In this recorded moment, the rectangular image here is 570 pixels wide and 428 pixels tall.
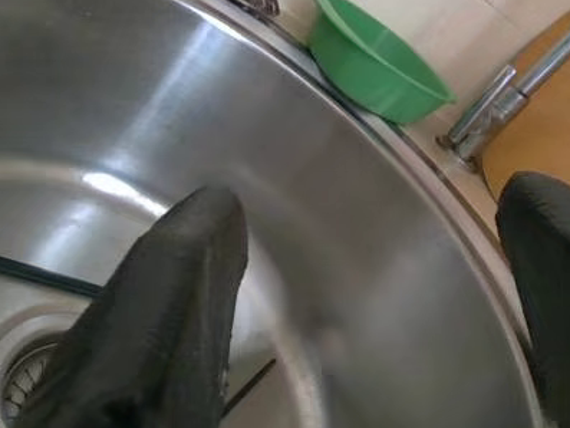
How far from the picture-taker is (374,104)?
1.438ft

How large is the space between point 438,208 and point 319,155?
95 mm

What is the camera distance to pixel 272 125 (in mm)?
431

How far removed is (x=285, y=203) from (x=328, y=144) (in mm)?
55

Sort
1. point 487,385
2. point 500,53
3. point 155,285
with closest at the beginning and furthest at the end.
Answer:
1. point 155,285
2. point 487,385
3. point 500,53

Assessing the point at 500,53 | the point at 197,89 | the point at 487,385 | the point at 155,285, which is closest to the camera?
the point at 155,285

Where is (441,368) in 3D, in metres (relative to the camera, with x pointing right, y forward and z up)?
(0.097, 0.364, -0.095)

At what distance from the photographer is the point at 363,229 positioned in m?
0.421

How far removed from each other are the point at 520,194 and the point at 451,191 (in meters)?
0.359

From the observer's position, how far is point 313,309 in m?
0.433

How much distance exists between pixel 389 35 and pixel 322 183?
18.0 centimetres

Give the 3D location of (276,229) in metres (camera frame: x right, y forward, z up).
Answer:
(-0.006, 0.444, -0.011)

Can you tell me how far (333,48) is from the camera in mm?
426

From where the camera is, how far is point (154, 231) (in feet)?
0.265

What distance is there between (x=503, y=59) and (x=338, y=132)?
0.789 feet

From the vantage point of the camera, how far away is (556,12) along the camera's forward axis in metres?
0.532

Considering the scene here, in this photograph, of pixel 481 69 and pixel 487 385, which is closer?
pixel 487 385

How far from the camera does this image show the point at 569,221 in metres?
0.078

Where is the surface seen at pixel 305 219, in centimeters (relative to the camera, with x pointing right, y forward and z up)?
(1.5, 43.7, -0.3)

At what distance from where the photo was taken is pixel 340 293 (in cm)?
42.4

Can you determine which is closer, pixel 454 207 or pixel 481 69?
pixel 454 207

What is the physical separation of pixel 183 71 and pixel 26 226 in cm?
14.3

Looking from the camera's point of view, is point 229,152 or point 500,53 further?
point 500,53
